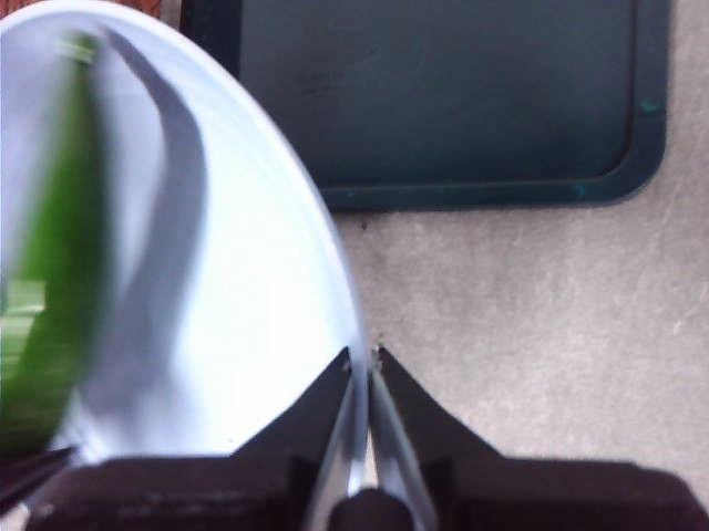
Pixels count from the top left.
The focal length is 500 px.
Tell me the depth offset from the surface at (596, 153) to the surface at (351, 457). -95 mm
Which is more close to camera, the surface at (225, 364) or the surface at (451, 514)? the surface at (451, 514)
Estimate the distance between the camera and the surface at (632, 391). 205 mm
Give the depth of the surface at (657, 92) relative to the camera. 202 mm
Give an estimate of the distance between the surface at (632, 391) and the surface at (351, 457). 142 mm
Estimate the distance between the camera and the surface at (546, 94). 223 mm
